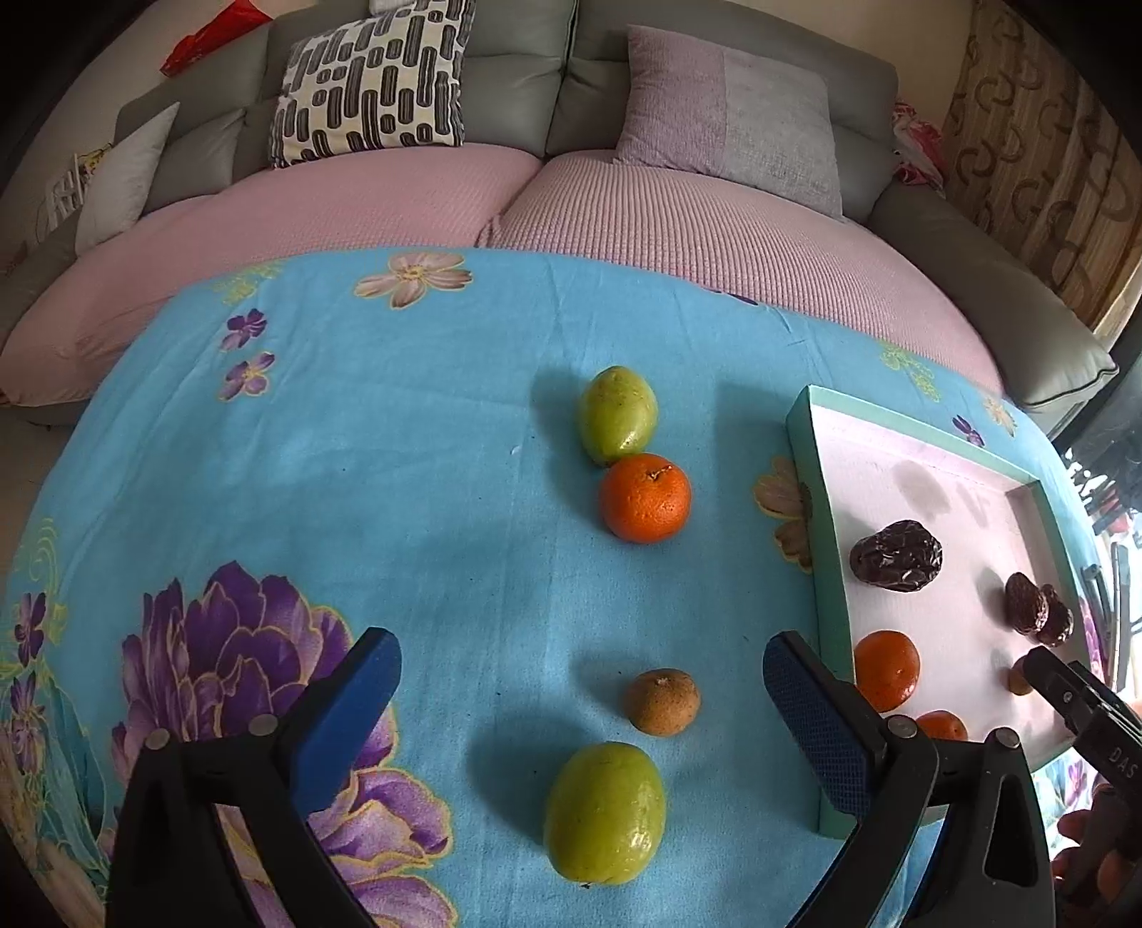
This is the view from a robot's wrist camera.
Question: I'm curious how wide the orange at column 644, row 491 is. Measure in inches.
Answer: 1.5 in

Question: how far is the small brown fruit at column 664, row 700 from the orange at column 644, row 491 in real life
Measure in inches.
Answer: 3.1 in

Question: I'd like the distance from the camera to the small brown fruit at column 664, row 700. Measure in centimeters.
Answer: 13.3 cm

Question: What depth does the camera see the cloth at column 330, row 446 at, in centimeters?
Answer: 19.1 cm

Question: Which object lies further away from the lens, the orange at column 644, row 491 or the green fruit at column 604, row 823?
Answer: the orange

